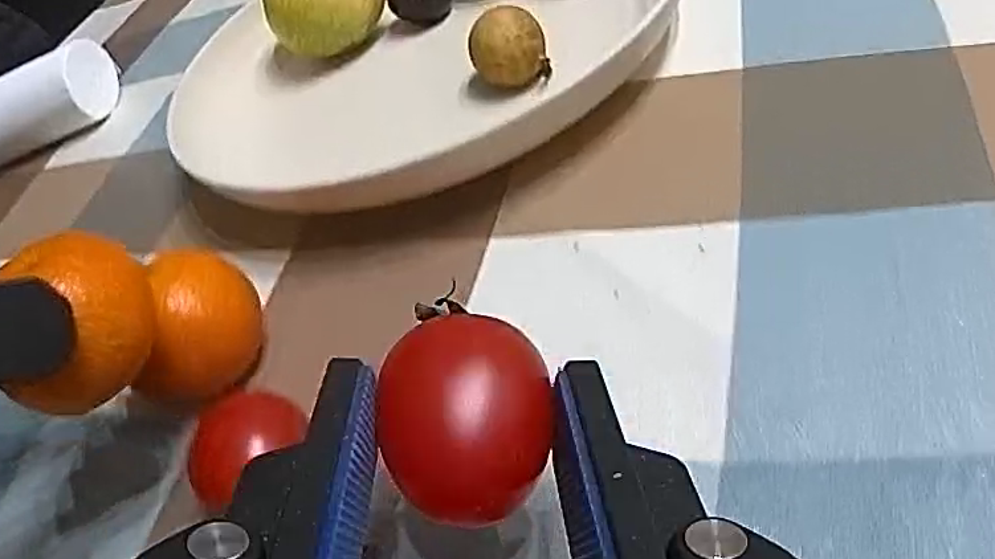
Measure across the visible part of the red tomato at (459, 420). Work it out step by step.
Real size: about 3.2 cm
Edge pixels: (408, 503), (517, 329)
Size in pixels = sqrt((517 - 408)^2 + (503 - 329)^2) = 205 px
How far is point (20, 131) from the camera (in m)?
0.375
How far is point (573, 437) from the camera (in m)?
0.104
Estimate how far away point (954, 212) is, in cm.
16.3
